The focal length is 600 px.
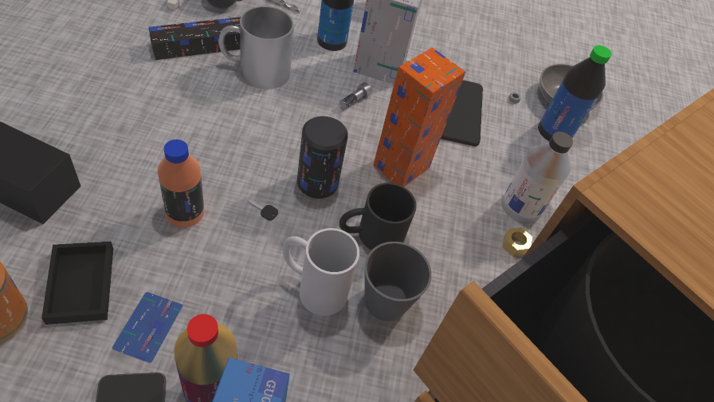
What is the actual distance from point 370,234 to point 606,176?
0.471m

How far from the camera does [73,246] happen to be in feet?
2.647

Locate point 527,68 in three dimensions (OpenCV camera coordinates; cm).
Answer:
(34.2, -26.4, 120.5)

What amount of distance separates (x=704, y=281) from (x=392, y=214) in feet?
1.855

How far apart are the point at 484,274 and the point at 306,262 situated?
295mm

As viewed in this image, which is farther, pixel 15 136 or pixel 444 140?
pixel 444 140

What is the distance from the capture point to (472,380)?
0.407 m

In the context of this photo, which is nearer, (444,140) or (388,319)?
(388,319)

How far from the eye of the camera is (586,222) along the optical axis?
0.449 meters

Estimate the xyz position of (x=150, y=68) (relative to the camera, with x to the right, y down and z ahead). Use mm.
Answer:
(-362, -231, 1051)

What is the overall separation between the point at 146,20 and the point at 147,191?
0.404 m

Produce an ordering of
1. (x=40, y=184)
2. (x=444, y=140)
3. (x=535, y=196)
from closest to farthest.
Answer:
(x=40, y=184)
(x=535, y=196)
(x=444, y=140)

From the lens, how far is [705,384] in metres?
0.500

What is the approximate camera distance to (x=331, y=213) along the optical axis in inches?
36.39

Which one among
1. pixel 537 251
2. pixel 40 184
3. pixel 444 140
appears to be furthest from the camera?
pixel 444 140

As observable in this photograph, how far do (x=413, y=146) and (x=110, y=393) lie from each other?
1.700 feet

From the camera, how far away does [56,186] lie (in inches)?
32.72

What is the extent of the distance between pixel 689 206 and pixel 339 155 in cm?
51.7

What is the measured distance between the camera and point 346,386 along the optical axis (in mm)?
767

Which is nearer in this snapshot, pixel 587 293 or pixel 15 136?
pixel 587 293

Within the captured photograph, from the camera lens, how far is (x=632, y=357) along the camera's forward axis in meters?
0.505

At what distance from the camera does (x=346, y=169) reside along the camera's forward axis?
98.0cm

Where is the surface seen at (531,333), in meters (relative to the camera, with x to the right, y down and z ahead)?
(0.147, 0.112, 0.509)
